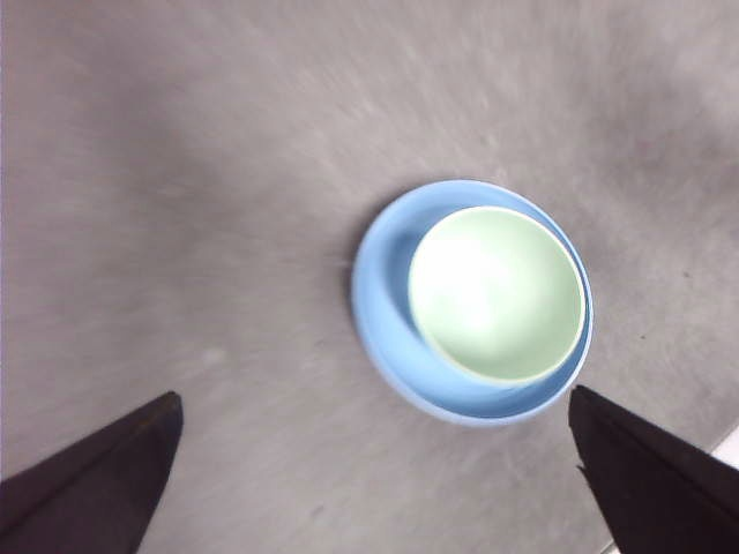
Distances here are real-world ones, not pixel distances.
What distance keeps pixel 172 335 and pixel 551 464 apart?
31.4 centimetres

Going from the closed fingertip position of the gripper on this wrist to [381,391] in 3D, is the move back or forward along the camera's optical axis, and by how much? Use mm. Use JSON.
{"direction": "forward", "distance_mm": 290}

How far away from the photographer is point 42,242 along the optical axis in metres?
0.40

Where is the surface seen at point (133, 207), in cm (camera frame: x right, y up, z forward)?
(-19.5, 5.6, 42.0)

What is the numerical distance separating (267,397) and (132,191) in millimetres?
199

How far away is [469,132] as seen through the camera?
495mm

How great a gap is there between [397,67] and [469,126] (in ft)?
0.29

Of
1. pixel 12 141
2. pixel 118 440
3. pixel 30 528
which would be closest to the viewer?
pixel 30 528

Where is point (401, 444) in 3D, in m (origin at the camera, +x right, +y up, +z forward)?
(0.018, -0.129, 0.405)

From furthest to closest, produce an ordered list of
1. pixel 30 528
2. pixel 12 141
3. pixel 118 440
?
pixel 12 141, pixel 118 440, pixel 30 528

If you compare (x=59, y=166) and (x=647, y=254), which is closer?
(x=59, y=166)

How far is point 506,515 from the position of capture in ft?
1.33

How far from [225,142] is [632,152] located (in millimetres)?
389

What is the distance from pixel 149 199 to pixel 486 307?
0.954 feet

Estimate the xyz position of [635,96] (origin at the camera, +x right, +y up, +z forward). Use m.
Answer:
(0.264, 0.186, 0.541)

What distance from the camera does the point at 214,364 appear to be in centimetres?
39.6

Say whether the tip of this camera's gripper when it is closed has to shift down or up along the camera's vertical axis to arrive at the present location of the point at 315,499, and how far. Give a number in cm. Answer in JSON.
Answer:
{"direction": "down", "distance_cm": 13.2}

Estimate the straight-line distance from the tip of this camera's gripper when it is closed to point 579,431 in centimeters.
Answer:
4.4

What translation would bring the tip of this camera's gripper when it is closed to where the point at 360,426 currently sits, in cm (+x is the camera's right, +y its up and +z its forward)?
(-1.4, -8.5, 27.9)

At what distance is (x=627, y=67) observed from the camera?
549mm

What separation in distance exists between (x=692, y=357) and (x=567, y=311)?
0.505 feet

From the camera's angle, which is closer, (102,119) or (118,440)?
(118,440)

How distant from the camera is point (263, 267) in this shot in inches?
16.70

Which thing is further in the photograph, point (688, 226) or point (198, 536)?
point (688, 226)

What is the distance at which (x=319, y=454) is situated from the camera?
1.285ft

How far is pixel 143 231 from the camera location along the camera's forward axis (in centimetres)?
41.6

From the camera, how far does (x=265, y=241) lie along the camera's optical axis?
430mm
